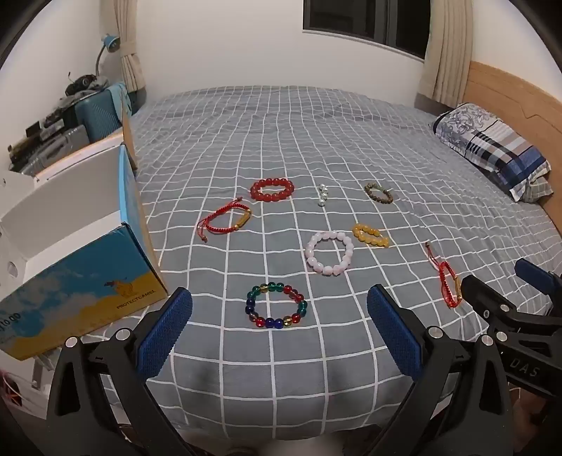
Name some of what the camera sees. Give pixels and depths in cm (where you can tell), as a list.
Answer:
- bed (351, 140): 64.6 cm
- dull brown-green bead bracelet (379, 193)
- glossy red bead bracelet (272, 189)
- open blue-and-yellow cardboard box (116, 245): 14.4 cm
- red cord bracelet (224, 219)
- yellow bead bracelet (370, 235)

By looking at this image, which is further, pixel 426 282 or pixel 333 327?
pixel 426 282

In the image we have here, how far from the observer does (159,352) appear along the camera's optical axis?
0.216 ft

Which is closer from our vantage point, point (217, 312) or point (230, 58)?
point (217, 312)

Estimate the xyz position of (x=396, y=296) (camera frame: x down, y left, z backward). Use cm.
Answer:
(7.9, -13.9, -22.2)

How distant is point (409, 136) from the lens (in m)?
0.754

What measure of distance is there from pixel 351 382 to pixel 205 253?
0.740ft

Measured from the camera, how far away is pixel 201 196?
13.89 inches

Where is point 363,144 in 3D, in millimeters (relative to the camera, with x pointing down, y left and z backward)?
(-276, -270, -621)

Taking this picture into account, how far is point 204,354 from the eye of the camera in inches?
6.86

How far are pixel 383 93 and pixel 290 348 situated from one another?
142.4cm

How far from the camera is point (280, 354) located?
181mm

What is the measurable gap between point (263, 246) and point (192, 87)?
120.5 centimetres

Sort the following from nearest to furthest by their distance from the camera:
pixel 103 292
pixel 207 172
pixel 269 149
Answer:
pixel 103 292
pixel 207 172
pixel 269 149

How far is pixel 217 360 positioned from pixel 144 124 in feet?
3.274

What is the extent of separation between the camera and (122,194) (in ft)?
0.554

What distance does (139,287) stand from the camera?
0.186 m

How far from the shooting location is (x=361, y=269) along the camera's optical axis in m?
0.261
